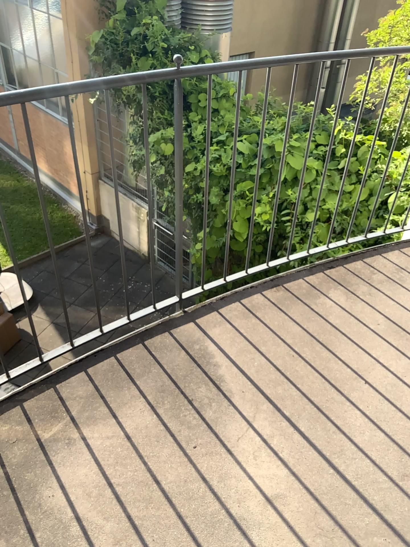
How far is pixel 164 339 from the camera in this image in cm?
193

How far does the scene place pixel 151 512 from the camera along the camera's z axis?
1.37 meters

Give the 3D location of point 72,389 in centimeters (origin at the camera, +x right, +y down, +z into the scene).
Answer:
(-50, 44, 171)

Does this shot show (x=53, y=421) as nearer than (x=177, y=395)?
Yes

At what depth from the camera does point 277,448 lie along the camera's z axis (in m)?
1.56

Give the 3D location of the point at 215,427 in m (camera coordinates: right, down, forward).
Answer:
(0.03, 0.55, 1.61)

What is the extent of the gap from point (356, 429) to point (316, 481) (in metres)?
0.27

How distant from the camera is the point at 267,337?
1977mm

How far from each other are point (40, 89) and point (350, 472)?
150cm

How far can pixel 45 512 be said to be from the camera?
135 cm

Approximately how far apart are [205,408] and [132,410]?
0.26m

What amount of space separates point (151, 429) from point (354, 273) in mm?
1326

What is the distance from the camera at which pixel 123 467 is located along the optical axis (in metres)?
1.47

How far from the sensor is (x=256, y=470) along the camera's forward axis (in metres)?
1.50

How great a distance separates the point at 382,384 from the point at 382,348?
199mm

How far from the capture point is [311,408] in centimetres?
170

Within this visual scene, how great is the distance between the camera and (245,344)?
6.36 feet

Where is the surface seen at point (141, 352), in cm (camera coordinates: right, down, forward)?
(-26, 33, 186)

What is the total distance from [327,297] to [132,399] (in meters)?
1.05
